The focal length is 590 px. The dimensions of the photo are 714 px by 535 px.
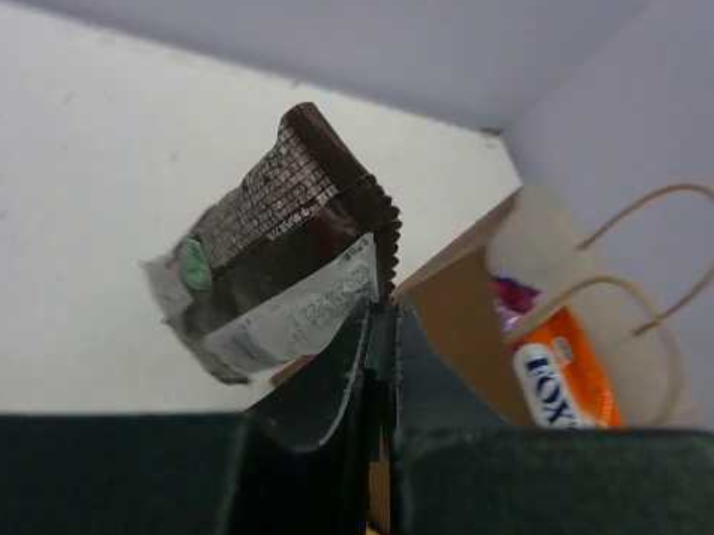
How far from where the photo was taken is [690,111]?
840mm

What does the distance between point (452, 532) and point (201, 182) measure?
23.60 inches

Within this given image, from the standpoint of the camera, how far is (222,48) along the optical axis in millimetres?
720

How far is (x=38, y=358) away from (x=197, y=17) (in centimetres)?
42.0

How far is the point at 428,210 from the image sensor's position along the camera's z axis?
805mm

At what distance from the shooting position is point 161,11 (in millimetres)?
650

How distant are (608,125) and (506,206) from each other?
630mm

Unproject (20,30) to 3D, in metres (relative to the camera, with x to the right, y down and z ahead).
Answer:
(-0.318, -0.225, 0.570)

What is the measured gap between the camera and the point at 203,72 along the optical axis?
2.241 ft

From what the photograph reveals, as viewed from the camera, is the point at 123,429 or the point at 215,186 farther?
the point at 215,186

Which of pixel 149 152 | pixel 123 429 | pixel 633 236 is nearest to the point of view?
pixel 123 429

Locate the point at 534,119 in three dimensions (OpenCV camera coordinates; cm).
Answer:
(33.2, -27.8, 105.6)

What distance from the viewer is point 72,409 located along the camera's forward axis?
1.439ft

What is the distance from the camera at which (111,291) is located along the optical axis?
497mm

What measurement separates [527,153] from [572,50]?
20.5 centimetres

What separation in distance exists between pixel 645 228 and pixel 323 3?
600 millimetres

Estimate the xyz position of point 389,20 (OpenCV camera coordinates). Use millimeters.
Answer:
(43, -329, 760)

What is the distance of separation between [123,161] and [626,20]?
0.808m

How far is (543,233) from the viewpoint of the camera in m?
0.449

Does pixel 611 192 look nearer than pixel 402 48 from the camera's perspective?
No

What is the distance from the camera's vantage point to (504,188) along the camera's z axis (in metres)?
0.969

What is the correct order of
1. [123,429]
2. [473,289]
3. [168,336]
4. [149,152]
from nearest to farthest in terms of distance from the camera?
[123,429], [473,289], [168,336], [149,152]

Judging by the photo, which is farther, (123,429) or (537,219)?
(537,219)
